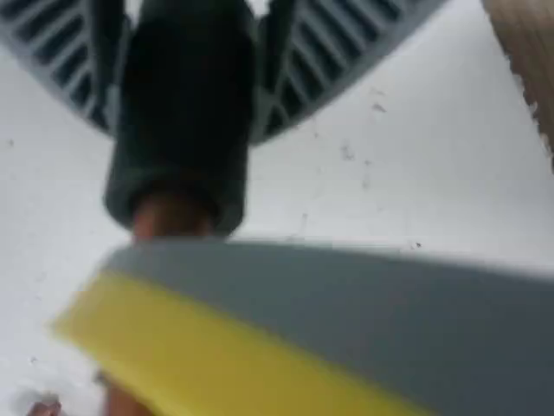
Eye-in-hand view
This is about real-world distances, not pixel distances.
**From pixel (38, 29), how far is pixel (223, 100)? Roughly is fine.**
1 in

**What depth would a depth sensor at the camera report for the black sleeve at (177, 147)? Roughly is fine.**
2 in

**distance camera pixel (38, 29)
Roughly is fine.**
2 in

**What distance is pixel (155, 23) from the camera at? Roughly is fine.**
3 in

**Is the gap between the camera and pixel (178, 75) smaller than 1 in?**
nope

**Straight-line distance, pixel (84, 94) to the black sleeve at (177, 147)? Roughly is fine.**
1 in

